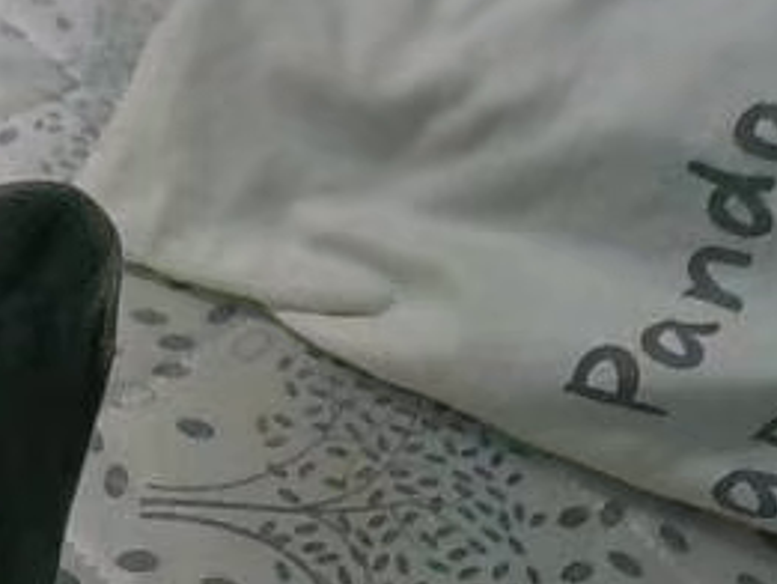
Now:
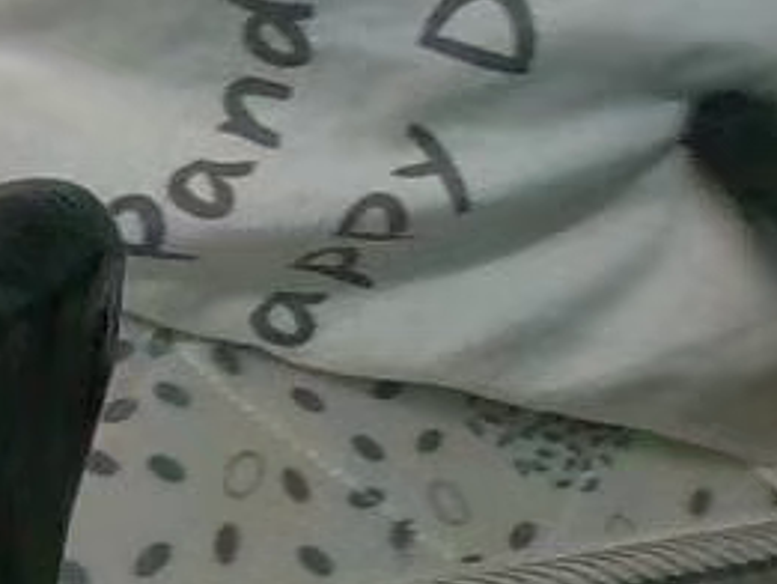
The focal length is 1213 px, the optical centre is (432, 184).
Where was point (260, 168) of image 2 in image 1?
[725, 328]
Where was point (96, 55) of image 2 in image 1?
[574, 227]
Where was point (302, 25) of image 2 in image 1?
[763, 196]
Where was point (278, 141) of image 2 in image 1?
[740, 304]
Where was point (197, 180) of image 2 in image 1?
[668, 336]
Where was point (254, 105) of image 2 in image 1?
[717, 272]
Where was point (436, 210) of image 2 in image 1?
out of view
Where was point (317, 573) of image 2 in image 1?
out of view
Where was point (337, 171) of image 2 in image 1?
out of view
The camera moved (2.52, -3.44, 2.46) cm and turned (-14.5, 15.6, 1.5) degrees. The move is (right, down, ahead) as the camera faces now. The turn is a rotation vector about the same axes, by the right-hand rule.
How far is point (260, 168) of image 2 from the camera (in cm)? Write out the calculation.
Same point in image 1: (725, 328)
Lens distortion: small
With the camera's turn undone = (725, 328) rotated by (14.5, -15.6, -1.5) degrees = (387, 14)
Parallax in y = 14 - 168 = -154 px
Pixels from centre = 14 - 184 = -170 px
Depth = (focal length × move down - pixels from centre × move ahead) / parallax = (1213 × (-3.44) - (-170) × 2.46) / (-154) = (-4172.72 - (-418.2)) / (-154) = -3754.52 / (-154) = 24.4 cm
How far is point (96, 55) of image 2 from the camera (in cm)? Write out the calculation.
Same point in image 1: (574, 227)
Lens distortion: small
With the camera's turn undone = (574, 227) rotated by (14.5, -15.6, -1.5) degrees = (236, -86)
Parallax in y = -86 - 55 = -141 px
Pixels from centre = -86 - 184 = -270 px
Depth = (focal length × move down - pixels from centre × move ahead) / parallax = (1213 × (-3.44) - (-270) × 2.46) / (-141) = (-4172.72 - (-664.2)) / (-141) = -3508.52 / (-141) = 24.9 cm
